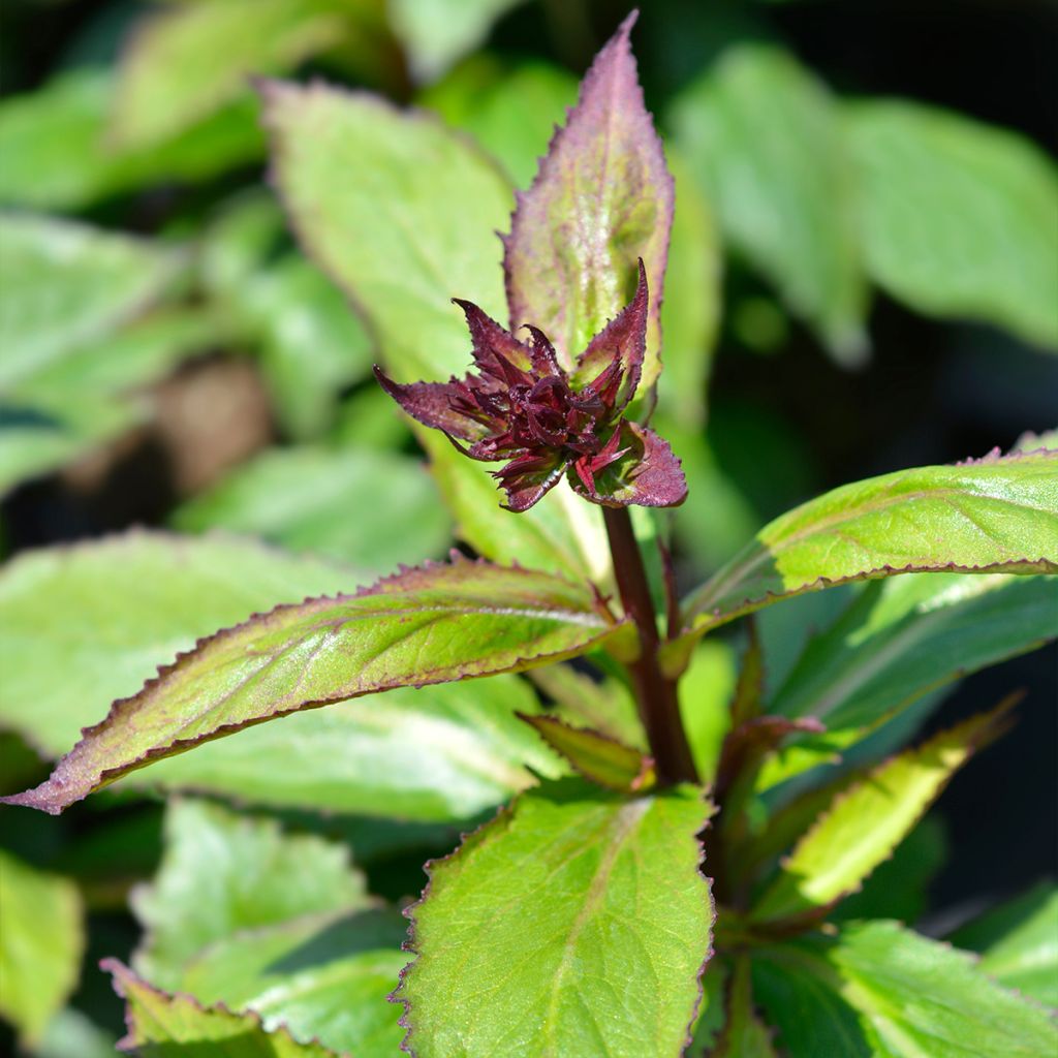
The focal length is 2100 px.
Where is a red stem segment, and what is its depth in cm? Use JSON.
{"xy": [648, 659], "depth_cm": 22.1}
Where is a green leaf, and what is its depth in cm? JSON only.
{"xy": [408, 278], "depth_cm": 25.0}
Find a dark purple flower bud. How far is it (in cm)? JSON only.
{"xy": [553, 413], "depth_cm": 19.4}
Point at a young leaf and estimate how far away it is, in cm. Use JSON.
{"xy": [592, 216], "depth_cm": 21.4}
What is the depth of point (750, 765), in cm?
23.8
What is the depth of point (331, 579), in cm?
25.7
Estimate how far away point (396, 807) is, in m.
0.248
